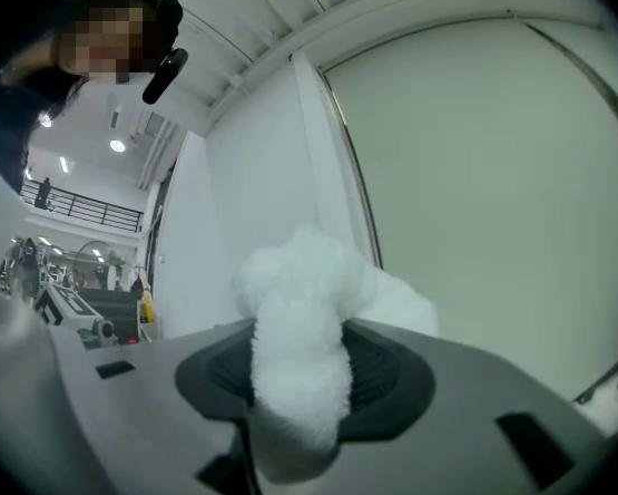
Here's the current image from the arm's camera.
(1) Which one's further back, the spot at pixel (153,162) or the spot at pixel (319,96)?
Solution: the spot at pixel (153,162)
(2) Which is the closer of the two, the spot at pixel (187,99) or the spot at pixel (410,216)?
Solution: the spot at pixel (410,216)
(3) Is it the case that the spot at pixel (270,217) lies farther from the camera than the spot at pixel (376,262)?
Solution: yes
